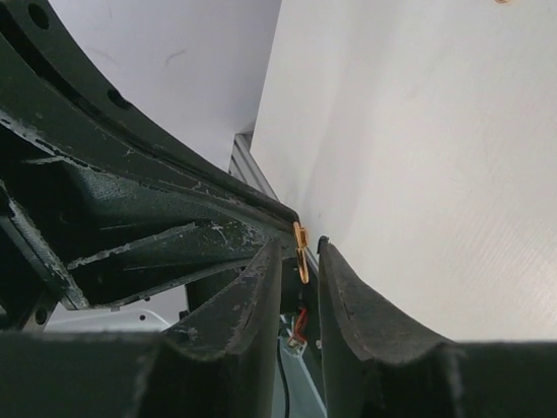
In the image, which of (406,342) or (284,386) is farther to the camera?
(284,386)

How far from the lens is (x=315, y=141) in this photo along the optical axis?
50.0 centimetres

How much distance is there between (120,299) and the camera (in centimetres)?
15.9

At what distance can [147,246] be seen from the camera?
158mm

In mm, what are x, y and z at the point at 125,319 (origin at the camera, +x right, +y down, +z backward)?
(-148, 107, -435)

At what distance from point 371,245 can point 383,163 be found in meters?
0.078

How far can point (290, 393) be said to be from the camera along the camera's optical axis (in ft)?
1.908

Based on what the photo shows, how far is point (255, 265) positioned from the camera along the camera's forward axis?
118mm

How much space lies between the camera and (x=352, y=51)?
0.425 m

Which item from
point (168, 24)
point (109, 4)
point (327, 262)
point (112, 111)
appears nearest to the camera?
point (327, 262)

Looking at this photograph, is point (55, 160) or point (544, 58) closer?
point (55, 160)

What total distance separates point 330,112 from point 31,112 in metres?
0.380

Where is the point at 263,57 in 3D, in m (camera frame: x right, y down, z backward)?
(-0.023, -0.236, -0.677)

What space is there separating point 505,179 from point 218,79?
1.641ft

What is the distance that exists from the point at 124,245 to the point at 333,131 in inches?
13.71

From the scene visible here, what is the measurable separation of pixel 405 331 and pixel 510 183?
23.7 cm

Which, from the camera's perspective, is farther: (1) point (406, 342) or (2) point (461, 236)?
(2) point (461, 236)

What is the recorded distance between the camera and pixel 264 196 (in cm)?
16.0

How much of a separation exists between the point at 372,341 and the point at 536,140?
0.240m

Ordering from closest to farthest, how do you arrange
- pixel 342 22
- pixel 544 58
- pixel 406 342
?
pixel 406 342
pixel 544 58
pixel 342 22

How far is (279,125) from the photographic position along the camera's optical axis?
586 millimetres

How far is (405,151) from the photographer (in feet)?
1.190

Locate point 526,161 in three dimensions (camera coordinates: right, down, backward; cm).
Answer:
(15.3, -2.9, -26.1)
